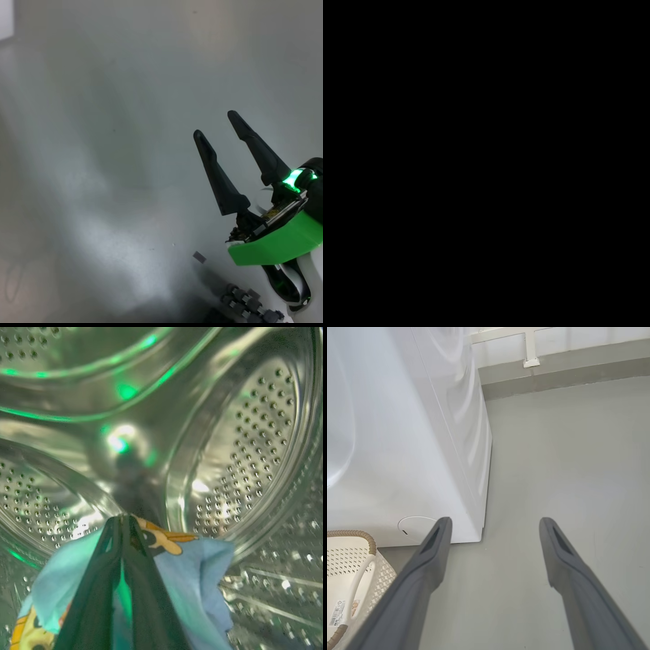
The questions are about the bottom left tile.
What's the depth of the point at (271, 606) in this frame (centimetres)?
27.9
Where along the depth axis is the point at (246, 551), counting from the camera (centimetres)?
31.3
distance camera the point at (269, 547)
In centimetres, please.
30.4
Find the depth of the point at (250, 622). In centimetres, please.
28.0
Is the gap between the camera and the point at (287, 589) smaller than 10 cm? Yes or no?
no
